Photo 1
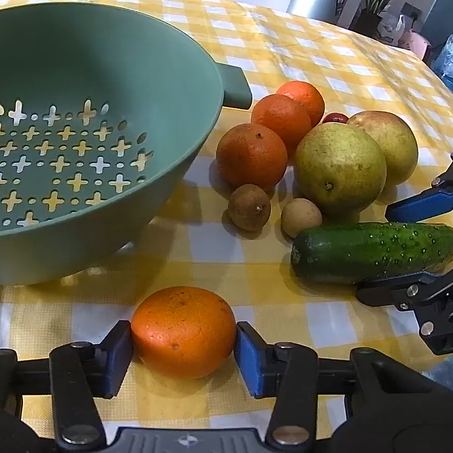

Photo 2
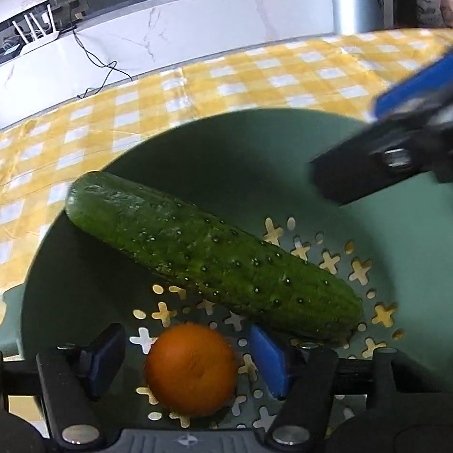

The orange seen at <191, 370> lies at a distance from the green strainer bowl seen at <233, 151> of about 12.6 centimetres.
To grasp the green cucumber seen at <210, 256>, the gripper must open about 3.5 centimetres.
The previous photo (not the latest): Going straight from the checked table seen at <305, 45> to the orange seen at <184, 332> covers 45.1 centimetres.
